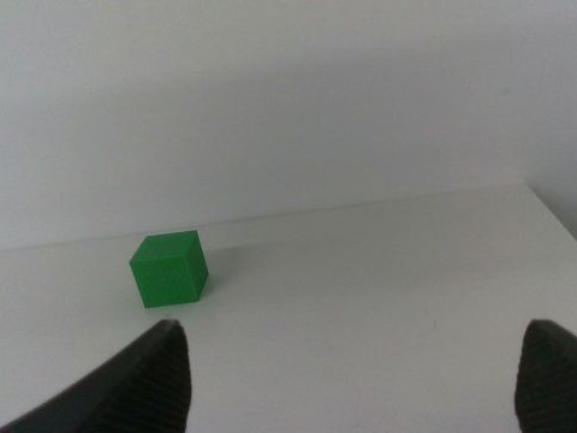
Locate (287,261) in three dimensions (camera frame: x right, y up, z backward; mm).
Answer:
(-1, -44, -530)

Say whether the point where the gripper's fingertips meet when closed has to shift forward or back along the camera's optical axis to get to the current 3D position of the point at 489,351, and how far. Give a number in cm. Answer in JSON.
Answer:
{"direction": "forward", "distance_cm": 25.5}

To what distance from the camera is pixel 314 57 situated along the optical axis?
1.872 ft

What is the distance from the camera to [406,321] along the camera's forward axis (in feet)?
1.368

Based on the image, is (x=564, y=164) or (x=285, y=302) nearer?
(x=285, y=302)

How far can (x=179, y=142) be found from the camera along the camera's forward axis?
621 millimetres

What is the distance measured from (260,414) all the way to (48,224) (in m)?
0.432

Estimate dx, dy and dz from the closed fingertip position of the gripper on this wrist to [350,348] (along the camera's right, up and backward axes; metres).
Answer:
(0.031, -0.066, -0.284)

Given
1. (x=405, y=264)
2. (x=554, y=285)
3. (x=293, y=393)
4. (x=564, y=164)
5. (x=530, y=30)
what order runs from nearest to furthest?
(x=293, y=393) → (x=554, y=285) → (x=405, y=264) → (x=530, y=30) → (x=564, y=164)

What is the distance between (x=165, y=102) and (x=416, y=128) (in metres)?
0.277

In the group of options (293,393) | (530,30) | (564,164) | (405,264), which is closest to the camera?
(293,393)

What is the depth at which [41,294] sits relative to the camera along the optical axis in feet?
1.813

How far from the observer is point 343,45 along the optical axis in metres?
0.563

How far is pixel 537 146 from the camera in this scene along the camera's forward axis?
1.966ft

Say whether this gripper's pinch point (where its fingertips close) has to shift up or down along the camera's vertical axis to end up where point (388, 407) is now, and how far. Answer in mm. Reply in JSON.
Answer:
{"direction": "down", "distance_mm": 90}

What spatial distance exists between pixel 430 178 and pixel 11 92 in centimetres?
47.1

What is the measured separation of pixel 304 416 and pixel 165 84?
388 mm

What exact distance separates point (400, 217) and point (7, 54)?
1.454 feet

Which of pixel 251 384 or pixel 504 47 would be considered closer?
pixel 251 384

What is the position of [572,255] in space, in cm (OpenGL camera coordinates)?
(24.8, -3.4, -46.1)

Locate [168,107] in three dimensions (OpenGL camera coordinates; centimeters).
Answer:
(-13.0, 11.8, -60.3)

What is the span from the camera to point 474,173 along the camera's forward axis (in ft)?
2.038

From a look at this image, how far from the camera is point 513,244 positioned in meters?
0.491

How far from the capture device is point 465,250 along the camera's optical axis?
19.50 inches

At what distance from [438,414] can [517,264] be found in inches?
7.31

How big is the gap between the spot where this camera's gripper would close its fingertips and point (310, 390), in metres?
0.267

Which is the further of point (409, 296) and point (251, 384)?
point (409, 296)
